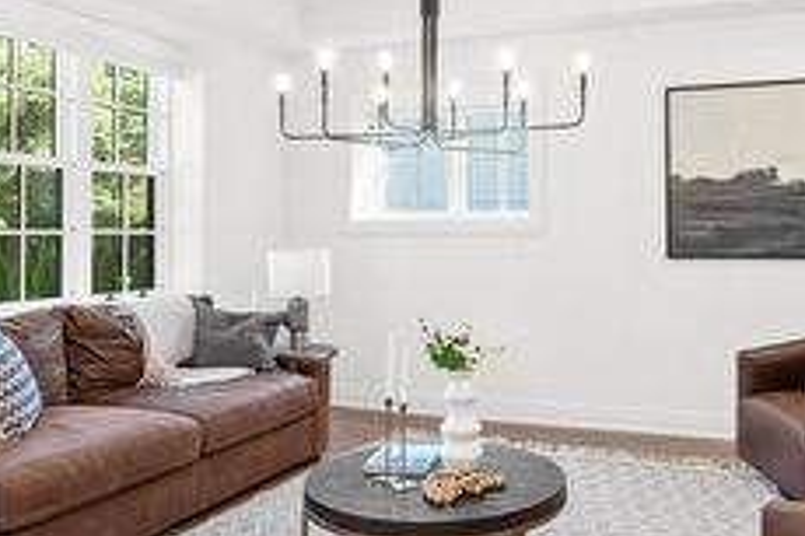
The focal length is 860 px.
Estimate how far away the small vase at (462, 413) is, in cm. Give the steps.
Edge pixels: (460, 371), (463, 466)
True size ≈ 33.3 cm
Apparent size = sqrt((463 - 460)^2 + (466 - 371)^2) = 95 px
Depth = focal length * true size / apparent size = 860 * 33.3 / 95 = 301.5 cm
